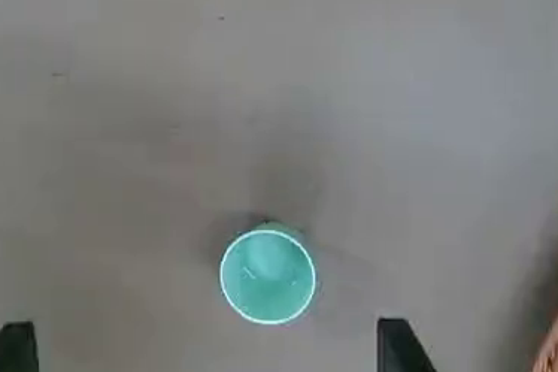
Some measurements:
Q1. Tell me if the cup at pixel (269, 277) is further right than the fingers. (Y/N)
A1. Y.

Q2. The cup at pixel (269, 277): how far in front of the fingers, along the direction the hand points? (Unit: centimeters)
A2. For the fingertips to be even with the cup at pixel (269, 277), the arm must advance 35.9 centimeters.

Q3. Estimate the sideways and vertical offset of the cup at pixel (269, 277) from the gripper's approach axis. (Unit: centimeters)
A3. The alignment correction needed for the cup at pixel (269, 277) in the tool frame is 3.1 centimeters right and 13.1 centimeters down.

